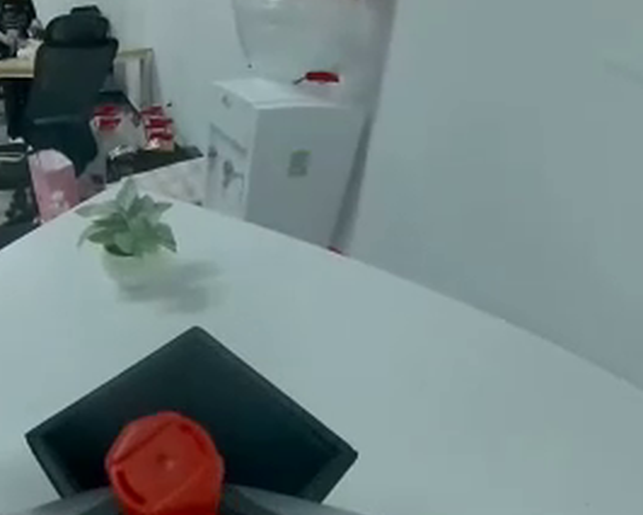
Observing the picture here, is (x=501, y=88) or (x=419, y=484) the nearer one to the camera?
(x=419, y=484)

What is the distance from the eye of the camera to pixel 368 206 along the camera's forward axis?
0.901m

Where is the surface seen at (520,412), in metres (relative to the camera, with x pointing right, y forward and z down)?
(0.193, 0.326, 0.134)

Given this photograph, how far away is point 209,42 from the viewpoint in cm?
153.5

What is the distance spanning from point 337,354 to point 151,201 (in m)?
0.224

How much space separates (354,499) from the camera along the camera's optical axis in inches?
8.87

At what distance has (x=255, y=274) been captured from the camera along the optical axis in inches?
15.43

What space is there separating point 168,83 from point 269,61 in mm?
1761

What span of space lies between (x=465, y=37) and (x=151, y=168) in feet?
3.309

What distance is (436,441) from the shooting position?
11.05 inches

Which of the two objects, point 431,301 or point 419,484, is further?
point 431,301

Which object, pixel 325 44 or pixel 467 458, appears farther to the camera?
pixel 325 44

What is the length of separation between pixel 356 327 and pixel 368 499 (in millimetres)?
165

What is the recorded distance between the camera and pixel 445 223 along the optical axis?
0.734 meters

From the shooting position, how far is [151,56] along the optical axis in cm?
238.5

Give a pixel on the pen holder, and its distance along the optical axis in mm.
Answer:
(259, 419), 146 mm

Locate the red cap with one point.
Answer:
[165,477]

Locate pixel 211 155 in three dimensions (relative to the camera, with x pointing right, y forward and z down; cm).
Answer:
(-27.4, 92.3, -27.2)

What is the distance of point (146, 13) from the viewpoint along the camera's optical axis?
2.308 meters
